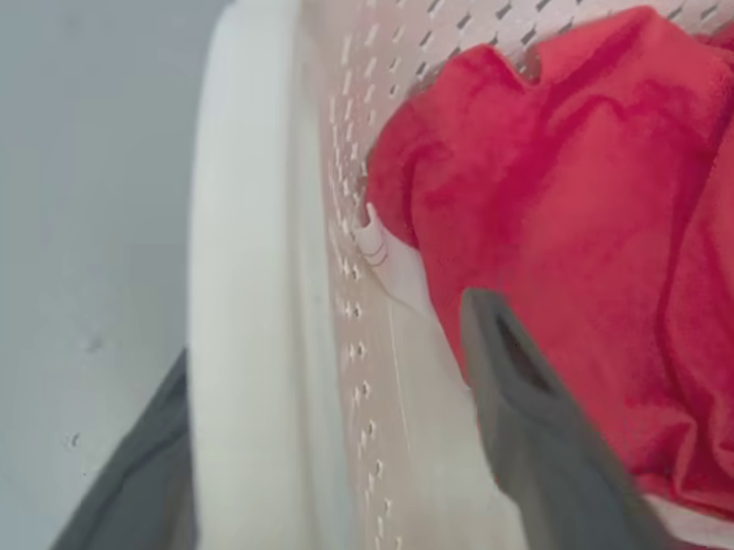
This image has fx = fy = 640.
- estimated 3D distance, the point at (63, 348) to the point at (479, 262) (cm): 15.9
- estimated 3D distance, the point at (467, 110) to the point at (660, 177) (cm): 6.5
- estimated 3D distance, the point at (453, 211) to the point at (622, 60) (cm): 7.3
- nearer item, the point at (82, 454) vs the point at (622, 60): point at (622, 60)
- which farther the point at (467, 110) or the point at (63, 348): point at (63, 348)
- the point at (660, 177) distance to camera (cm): 19.9
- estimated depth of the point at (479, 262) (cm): 19.4
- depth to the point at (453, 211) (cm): 19.5
